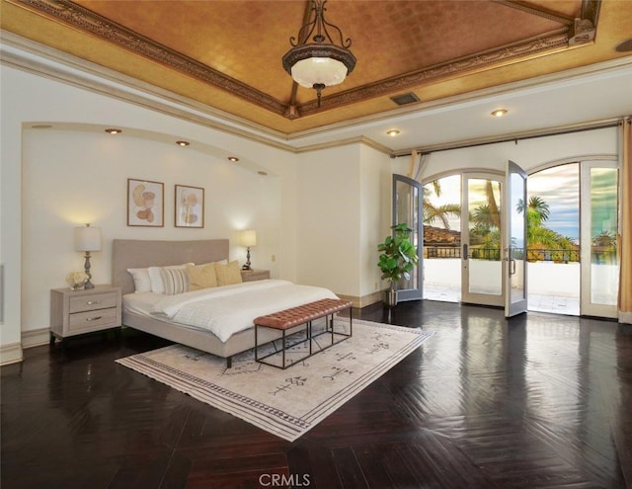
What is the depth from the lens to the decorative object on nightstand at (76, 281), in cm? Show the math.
Edge pixels: (66, 279), (86, 279)
Real span across the line of sight ≈ 24.5 cm
Span in pixels = 86 - 66 = 20 px
Focal length ≈ 350 px
Distance = focal length · real span / span in pixels = 350 · 24.5 / 20 = 428.8 cm
